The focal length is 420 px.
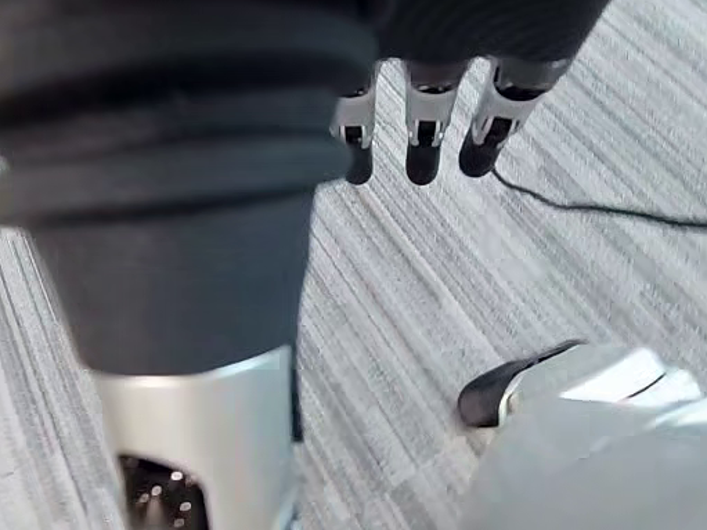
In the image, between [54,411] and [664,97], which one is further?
[54,411]

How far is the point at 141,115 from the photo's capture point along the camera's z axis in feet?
0.20

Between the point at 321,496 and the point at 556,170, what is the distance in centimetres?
55.5

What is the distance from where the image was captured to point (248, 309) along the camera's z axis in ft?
0.26

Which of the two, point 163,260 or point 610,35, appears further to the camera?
point 610,35

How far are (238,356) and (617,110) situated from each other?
69.9 centimetres

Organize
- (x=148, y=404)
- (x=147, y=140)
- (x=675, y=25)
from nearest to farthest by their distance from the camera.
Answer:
(x=147, y=140)
(x=148, y=404)
(x=675, y=25)

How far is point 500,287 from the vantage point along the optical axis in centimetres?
56.8

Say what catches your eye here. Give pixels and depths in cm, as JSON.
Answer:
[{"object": "grey carpet", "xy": [577, 80], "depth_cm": 63.3}]

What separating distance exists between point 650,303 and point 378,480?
410 mm

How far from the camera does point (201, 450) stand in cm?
8.8

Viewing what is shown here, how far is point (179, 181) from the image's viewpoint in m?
0.06

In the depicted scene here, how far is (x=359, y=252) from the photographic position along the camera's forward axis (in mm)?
640

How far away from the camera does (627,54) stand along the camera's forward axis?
2.050ft

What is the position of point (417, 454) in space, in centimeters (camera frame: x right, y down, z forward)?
(8.2, 24.5, 53.2)

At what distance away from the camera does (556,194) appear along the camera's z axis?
0.59 metres

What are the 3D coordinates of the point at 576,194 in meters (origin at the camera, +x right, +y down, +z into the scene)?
(0.309, -0.098, 0.580)

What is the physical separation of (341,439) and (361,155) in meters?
0.47
